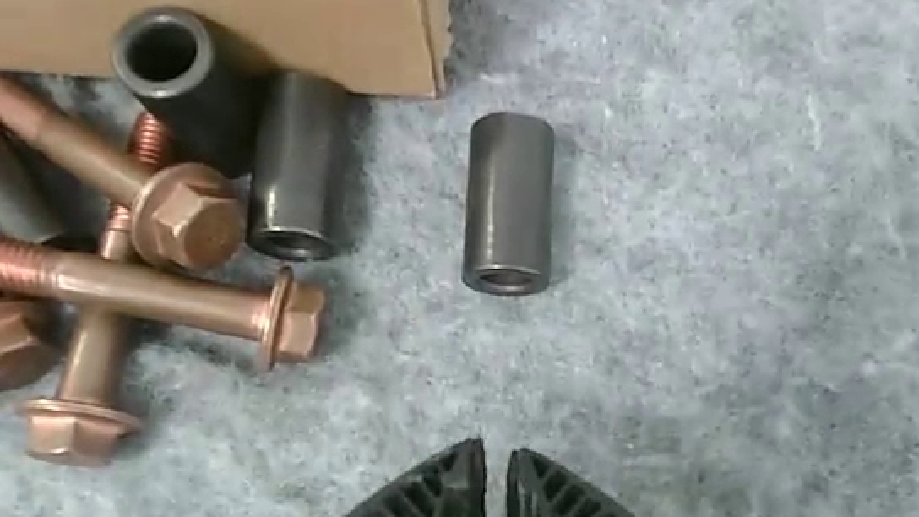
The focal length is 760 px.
Measured end to end, the lone sleeve seen at 509,201 is approximately 4 cm.
The physical width of the lone sleeve seen at 509,201 comes out to 2 cm.
The camera is separated from the upright sleeve seen at 163,53 by 15 cm.
